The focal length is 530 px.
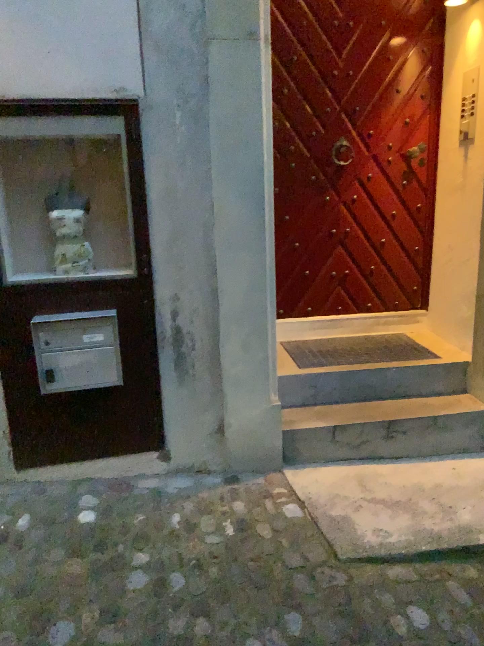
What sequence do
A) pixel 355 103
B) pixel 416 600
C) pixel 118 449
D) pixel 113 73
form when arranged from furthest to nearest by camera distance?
pixel 355 103, pixel 118 449, pixel 113 73, pixel 416 600

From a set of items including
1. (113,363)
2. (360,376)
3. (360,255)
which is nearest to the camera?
(113,363)

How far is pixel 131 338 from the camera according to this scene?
2285mm

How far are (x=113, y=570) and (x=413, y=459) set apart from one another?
153 centimetres

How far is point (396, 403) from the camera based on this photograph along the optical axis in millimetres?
2709

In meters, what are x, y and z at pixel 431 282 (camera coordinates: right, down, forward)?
(1.17, -0.20, 3.28)

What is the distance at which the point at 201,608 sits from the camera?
165 centimetres

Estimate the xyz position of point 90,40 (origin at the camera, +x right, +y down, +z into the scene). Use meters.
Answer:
(-0.56, -1.03, 2.00)

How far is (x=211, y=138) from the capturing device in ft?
7.11

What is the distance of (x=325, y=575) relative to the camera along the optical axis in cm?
189

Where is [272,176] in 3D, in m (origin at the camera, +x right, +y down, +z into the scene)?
(0.18, -0.81, 3.12)

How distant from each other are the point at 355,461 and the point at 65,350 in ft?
4.79

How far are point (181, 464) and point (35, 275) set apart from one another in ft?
3.50

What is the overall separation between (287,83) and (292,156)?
0.40 meters

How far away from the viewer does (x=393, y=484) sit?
2.41 meters

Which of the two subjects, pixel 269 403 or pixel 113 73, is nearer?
pixel 113 73

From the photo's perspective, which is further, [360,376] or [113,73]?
[360,376]

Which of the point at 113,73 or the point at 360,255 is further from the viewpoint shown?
the point at 360,255

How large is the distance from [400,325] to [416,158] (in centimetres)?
102

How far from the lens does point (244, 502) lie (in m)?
2.26

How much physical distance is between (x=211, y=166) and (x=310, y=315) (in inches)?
57.8

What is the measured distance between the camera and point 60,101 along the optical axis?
6.62 feet

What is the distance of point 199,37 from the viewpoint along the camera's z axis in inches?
82.0
